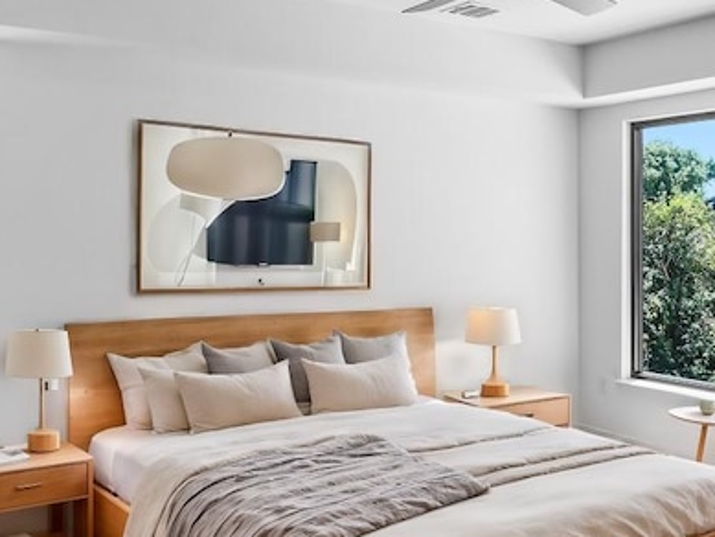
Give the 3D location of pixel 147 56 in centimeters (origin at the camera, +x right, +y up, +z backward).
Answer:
(-107, 109, -426)

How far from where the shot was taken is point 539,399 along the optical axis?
5.23 m

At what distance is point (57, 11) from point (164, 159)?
2.94ft

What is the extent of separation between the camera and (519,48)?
5.40 m

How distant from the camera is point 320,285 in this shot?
4895 millimetres

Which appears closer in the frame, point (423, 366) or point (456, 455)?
point (456, 455)

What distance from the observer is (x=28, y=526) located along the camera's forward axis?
12.8 feet

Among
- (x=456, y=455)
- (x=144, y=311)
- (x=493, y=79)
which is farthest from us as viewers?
(x=493, y=79)

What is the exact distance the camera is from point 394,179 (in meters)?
5.23

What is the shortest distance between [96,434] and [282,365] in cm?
95

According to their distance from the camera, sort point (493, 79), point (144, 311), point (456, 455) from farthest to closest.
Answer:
point (493, 79)
point (144, 311)
point (456, 455)

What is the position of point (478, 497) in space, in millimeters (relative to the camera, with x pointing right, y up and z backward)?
(423, -800, -3018)

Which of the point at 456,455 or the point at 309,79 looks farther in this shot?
the point at 309,79

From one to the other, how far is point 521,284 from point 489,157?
0.90 metres

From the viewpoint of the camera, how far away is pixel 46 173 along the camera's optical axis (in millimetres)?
3989

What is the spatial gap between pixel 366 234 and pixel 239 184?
35.6 inches

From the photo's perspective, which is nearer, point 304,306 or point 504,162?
point 304,306

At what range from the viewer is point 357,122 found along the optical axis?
5.05 meters

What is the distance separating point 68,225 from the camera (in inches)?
160

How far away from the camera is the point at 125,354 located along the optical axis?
418cm

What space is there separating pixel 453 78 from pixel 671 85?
4.32 feet

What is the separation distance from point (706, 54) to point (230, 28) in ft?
8.96

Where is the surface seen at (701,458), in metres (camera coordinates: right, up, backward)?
(1.92, -1.06, -4.88)
